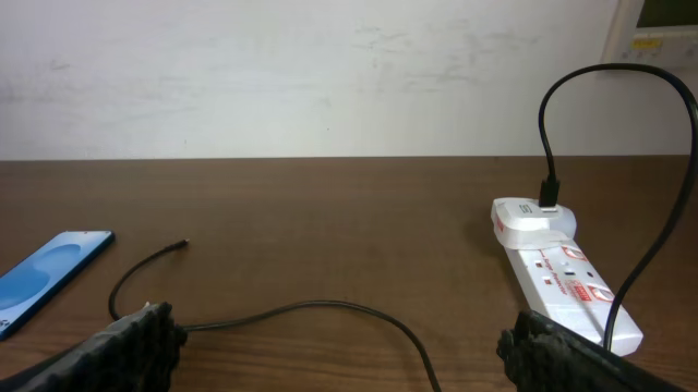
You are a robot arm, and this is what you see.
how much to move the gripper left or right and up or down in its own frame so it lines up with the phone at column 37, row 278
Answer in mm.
left 327, then down 162
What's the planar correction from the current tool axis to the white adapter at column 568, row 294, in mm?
right 184, then down 125
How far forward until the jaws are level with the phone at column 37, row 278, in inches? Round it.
9
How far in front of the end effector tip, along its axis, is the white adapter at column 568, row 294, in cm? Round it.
16
